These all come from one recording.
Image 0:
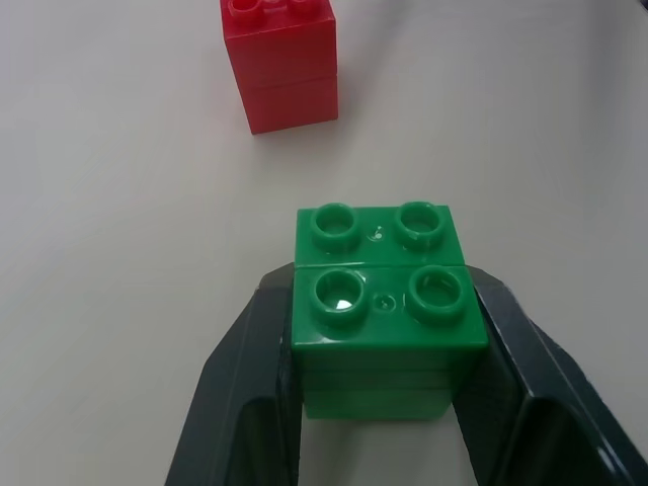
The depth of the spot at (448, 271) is three inches.
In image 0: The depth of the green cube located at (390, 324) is three inches.
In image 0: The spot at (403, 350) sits three inches from the camera.
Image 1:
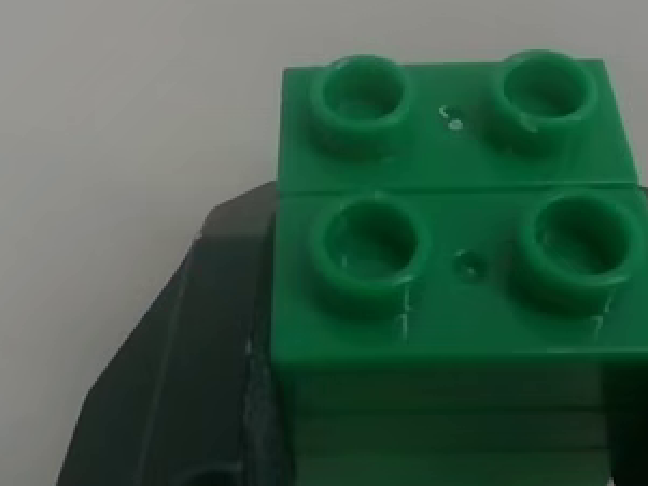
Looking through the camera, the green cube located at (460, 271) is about three inches away.
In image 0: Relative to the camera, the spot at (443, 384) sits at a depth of three inches.
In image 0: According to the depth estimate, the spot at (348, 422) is three inches from the camera.
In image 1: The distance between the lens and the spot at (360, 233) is three inches.
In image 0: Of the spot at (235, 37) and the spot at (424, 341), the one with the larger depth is the spot at (235, 37).
